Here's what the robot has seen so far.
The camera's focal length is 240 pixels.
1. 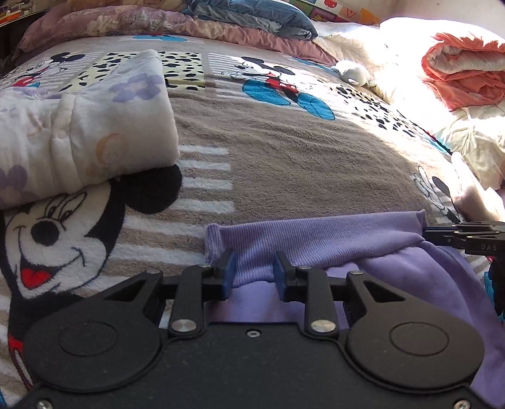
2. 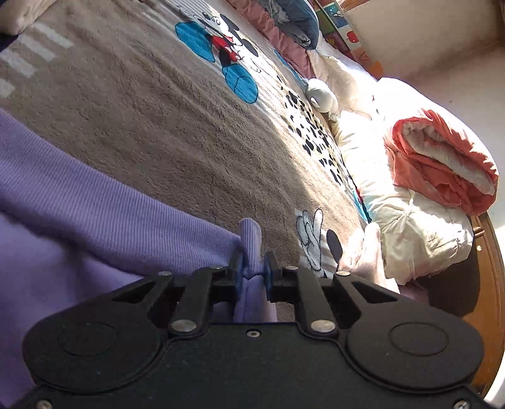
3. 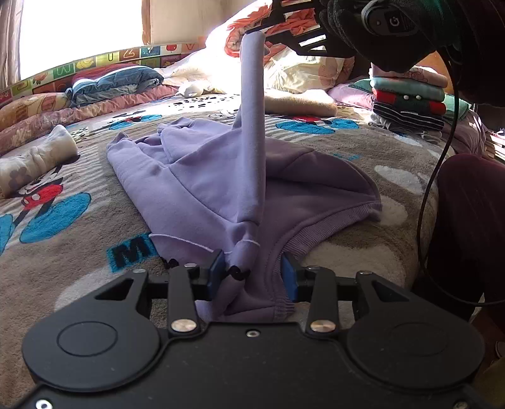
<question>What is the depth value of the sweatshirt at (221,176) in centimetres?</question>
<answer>22.2cm</answer>
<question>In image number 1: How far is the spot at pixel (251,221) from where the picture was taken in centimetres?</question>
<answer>18.1cm</answer>
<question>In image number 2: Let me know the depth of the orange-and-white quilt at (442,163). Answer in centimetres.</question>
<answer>57.8cm</answer>
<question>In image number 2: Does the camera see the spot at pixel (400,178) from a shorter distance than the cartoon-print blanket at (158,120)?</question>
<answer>no</answer>
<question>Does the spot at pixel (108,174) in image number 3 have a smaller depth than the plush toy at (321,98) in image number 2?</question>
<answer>yes</answer>
